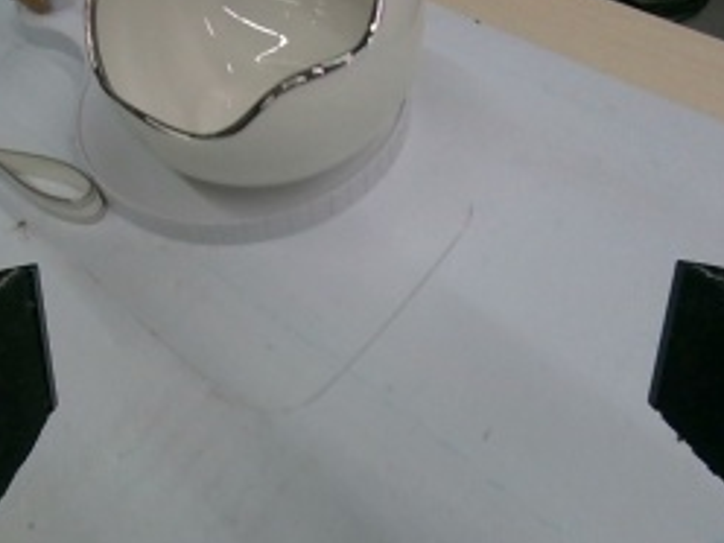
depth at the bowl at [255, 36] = 30 centimeters.
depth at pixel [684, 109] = 32 centimeters.
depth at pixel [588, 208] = 29 centimeters.
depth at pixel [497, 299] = 26 centimeters.
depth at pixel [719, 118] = 32 centimeters.
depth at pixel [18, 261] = 27 centimeters.
